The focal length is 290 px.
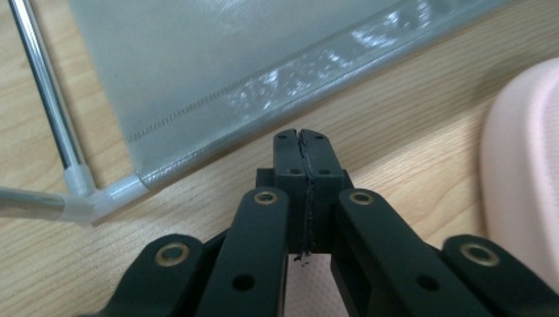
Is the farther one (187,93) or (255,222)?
(187,93)

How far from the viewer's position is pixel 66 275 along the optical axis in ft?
0.437

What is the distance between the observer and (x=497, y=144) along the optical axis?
0.408ft

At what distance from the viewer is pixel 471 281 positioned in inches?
2.11

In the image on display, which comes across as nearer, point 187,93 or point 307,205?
point 307,205

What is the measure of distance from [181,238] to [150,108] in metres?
0.105

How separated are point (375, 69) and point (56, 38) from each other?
0.180 metres

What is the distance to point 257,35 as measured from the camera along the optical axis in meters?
0.157

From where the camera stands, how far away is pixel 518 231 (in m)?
0.112

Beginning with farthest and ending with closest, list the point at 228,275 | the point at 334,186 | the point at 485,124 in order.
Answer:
1. the point at 485,124
2. the point at 334,186
3. the point at 228,275

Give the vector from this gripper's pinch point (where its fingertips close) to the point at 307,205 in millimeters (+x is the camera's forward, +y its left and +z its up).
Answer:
(-22, -4, -19)

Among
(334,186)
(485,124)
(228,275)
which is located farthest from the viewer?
(485,124)

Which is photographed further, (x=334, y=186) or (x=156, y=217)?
(x=156, y=217)

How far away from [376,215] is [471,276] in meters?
0.022

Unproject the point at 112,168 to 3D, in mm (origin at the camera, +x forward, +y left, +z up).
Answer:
(143, 84, -5)

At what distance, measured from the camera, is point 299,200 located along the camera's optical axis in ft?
0.282

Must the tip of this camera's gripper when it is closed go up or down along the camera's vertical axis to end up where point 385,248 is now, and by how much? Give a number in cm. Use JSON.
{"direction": "down", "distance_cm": 2.3}

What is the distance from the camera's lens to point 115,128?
0.148m

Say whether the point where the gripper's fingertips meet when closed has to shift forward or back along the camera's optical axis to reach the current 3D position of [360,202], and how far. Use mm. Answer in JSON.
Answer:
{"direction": "back", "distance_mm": 31}

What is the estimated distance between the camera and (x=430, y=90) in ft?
0.484

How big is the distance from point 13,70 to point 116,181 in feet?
0.310

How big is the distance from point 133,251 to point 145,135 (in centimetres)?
5.7

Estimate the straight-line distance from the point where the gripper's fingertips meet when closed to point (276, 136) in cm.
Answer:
1.1

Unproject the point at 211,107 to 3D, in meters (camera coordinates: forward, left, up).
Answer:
(0.146, 0.035, 0.026)

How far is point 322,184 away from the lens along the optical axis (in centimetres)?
8.4

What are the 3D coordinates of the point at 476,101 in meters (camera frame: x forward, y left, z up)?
(0.145, -0.101, 0.029)

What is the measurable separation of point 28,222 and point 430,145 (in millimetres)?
202
